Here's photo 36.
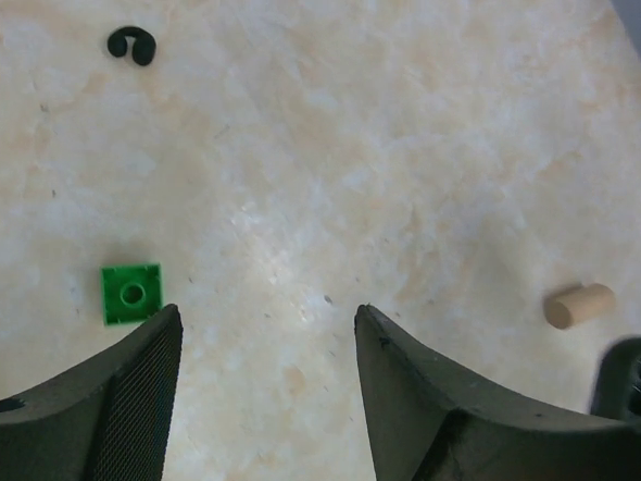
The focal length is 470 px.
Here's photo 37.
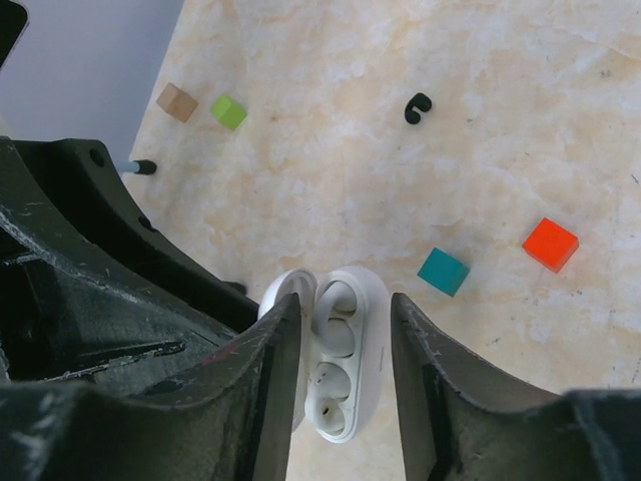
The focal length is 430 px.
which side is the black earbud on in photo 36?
Left

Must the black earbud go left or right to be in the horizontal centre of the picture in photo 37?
Left

